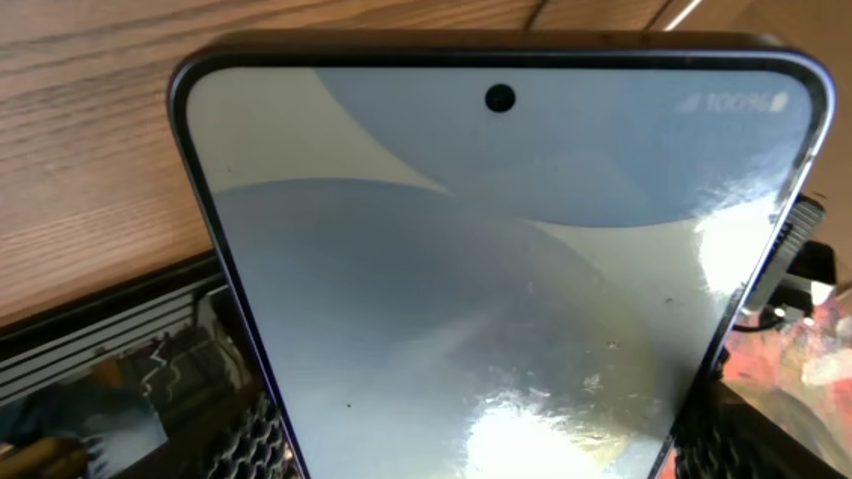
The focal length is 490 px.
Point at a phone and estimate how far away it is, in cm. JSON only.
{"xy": [496, 198], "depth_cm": 6.5}
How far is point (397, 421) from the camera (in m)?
0.09
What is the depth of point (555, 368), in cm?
8.4
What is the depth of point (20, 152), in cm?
18.8
